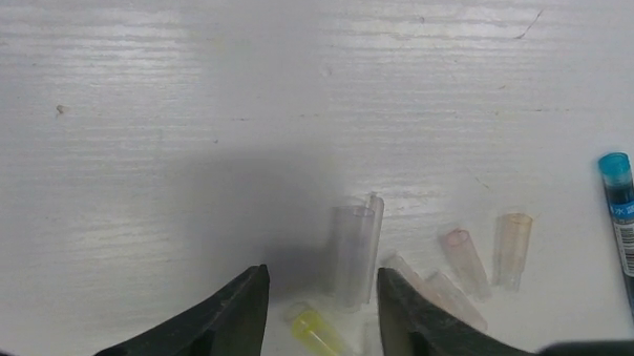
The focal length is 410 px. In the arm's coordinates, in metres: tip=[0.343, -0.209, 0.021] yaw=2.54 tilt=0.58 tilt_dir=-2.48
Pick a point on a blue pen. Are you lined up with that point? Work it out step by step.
Blue pen: pixel (614, 165)
Where the gripper would land: (320, 267)
Offset right in the picture ~ 0.115 m
Offset up in the picture ~ 0.035 m
Picture right, in the arm's axes = (cos(yaw), sin(yaw)) = (cos(2.54), sin(2.54)) = (-0.824, 0.566)
Picture up, in the arm's axes = (-sin(yaw), cos(yaw)) = (-0.566, -0.824)
Move = offset right * picture right + offset up * picture up = 0.115 * (-0.824, 0.566) + 0.035 * (-0.566, -0.824) = (-0.115, 0.036) m
Target = tip + move = (0.343, -0.209) + (-0.115, 0.036) = (0.228, -0.173) m
Length of the move = sqrt((-0.115)**2 + 0.036**2) = 0.121 m
Lined up (within 0.02 m)? 0.121 >= 0.02, so no
